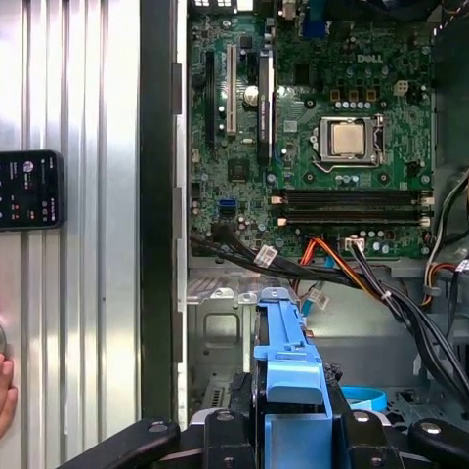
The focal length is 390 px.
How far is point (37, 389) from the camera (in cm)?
40.2
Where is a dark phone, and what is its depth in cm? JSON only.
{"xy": [2, 191], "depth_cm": 38.5}
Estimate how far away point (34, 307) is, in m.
0.400
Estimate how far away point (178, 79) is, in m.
0.233
